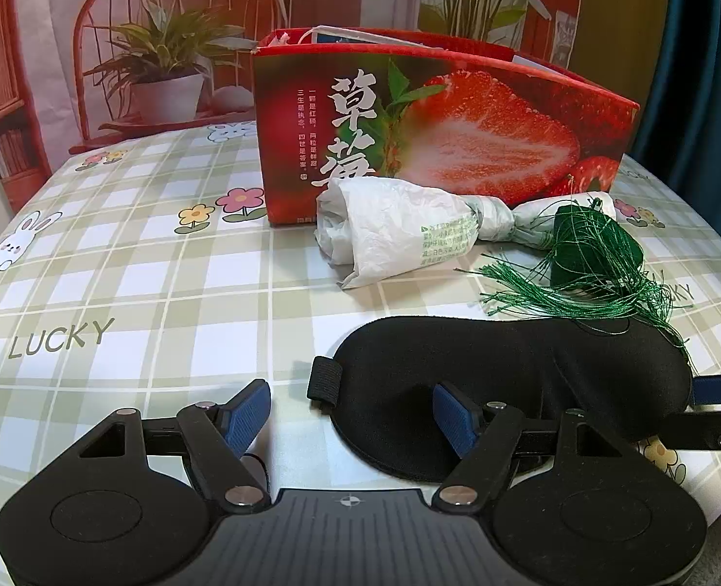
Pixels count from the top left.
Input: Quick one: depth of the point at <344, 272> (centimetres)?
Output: Around 22.2 cm
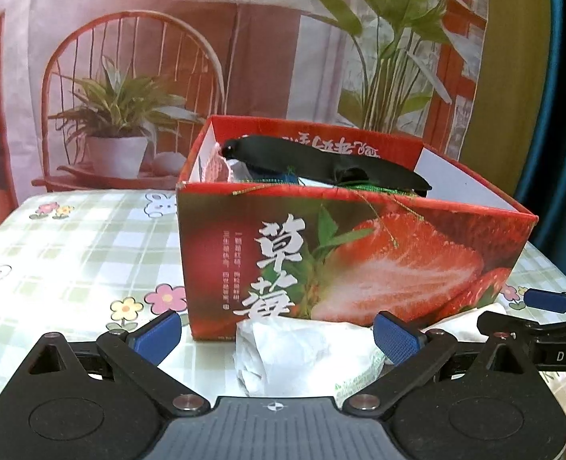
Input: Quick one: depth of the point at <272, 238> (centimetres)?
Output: Around 17.1 cm
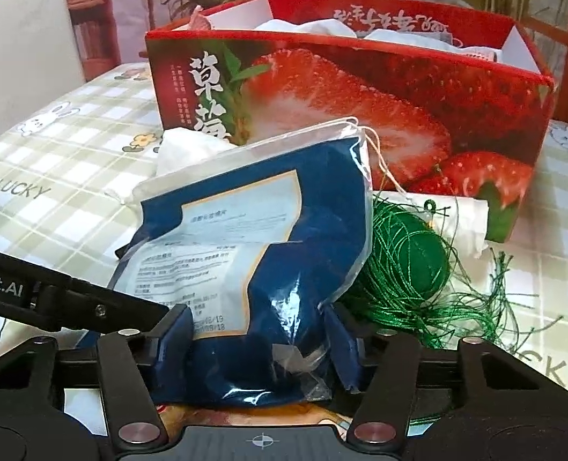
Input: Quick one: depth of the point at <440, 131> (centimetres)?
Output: Around 24.0 cm
